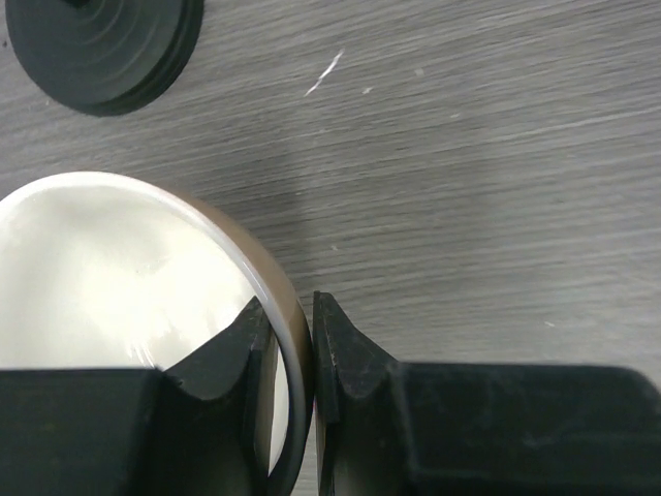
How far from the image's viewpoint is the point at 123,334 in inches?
6.80

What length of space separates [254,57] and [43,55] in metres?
0.110

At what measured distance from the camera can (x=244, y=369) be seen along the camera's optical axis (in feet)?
0.262

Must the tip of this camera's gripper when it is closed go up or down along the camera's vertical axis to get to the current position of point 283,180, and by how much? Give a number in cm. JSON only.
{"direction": "up", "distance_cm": 5.1}

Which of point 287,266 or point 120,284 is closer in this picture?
point 120,284

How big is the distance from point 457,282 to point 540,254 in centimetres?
3.5

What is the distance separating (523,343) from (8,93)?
0.298 metres

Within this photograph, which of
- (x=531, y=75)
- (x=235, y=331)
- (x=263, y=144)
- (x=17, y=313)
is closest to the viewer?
(x=235, y=331)

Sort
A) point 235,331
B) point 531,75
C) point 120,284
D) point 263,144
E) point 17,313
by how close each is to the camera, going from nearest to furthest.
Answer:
point 235,331
point 17,313
point 120,284
point 531,75
point 263,144

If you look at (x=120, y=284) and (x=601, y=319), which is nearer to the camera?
(x=120, y=284)

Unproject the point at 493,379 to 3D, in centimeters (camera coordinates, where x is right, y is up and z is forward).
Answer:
(1.2, -1.0, 3.5)

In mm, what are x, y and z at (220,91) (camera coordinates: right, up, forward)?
(-54, 77, 215)

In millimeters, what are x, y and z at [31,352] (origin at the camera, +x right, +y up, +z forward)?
(-108, -38, 153)

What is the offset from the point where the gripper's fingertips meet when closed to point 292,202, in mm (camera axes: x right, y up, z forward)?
(-4, 41, 62)

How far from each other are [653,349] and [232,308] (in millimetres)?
167

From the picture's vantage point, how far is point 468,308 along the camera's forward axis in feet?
0.649

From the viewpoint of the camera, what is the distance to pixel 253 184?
0.703 feet

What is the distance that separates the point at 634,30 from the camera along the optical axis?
0.589ft

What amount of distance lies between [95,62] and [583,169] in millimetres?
226

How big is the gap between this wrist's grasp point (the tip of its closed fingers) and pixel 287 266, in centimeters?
6.6

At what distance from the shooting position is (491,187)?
0.634 ft

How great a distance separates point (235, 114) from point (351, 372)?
0.551ft

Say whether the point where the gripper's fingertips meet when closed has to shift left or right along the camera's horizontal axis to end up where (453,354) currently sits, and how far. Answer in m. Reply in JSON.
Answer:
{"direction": "right", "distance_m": 0.068}

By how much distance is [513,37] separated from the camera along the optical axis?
18.8 centimetres

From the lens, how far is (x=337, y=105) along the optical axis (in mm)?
204

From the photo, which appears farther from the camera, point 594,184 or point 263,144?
point 263,144

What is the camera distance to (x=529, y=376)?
35 mm
